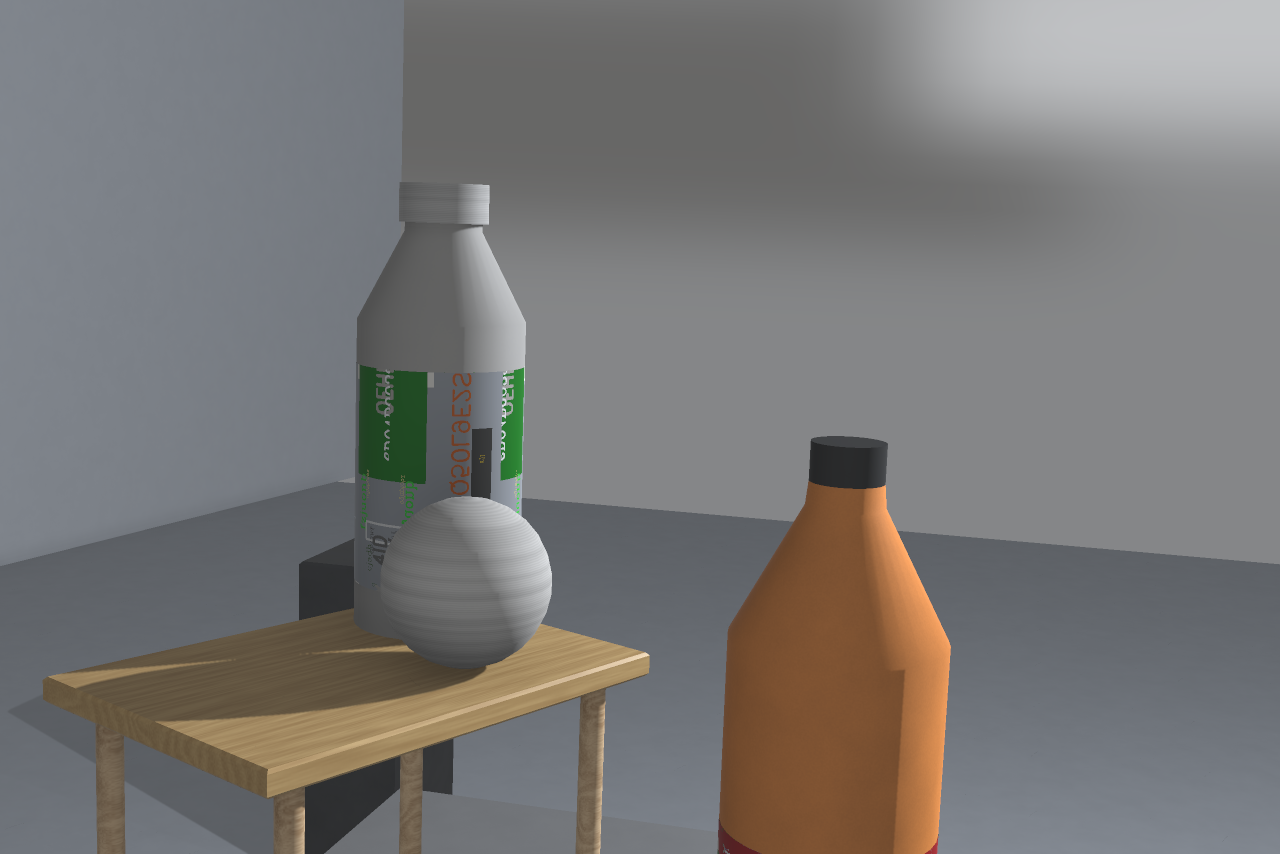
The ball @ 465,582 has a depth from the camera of forty-five centimetres.
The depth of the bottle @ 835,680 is fifty-seven centimetres.
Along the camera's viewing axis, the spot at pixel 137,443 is four hundred sixty-eight centimetres out.
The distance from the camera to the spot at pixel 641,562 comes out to four hundred fifty-five centimetres.
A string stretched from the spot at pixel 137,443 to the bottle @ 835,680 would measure four hundred forty-two centimetres.
